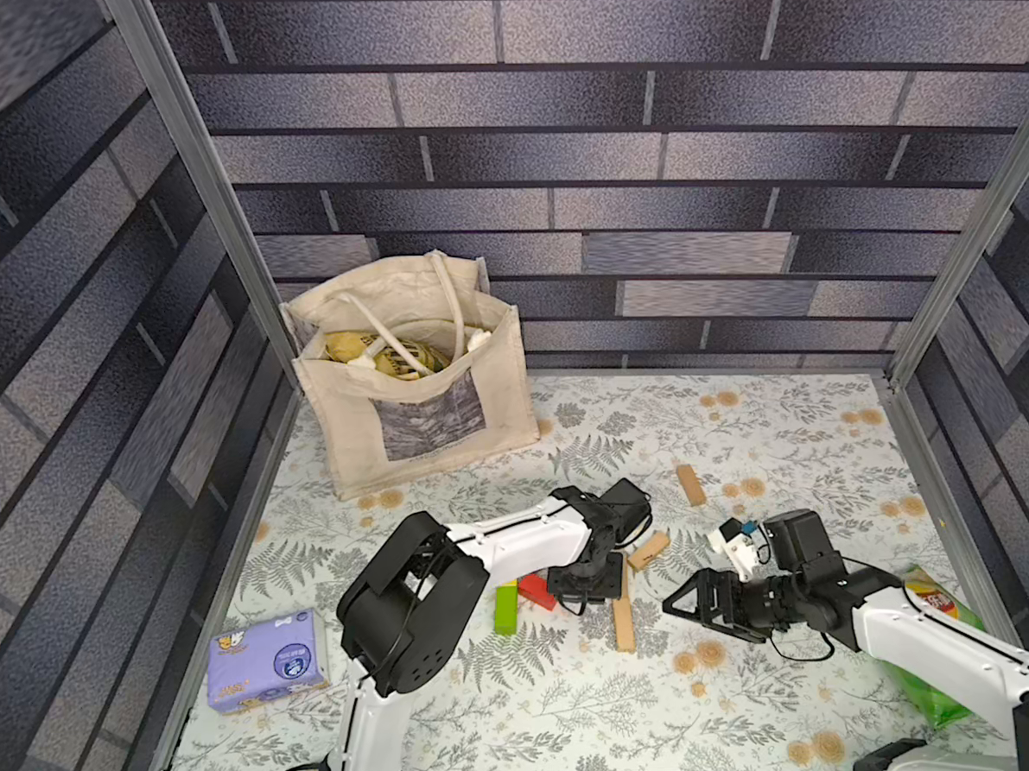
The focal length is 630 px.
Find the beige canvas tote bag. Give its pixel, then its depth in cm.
(409, 366), 91.5 cm
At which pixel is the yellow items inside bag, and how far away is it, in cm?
(343, 347), 92.3 cm
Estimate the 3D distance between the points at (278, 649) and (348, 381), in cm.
36.6
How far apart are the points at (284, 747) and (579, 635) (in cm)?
41.0
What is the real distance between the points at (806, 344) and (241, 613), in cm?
109.4
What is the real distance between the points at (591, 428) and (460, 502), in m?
0.276
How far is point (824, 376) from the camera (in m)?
1.239
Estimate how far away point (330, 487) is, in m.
1.055
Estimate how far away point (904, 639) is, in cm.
57.0
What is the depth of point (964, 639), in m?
0.530
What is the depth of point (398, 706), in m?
0.577
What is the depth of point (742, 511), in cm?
104.0
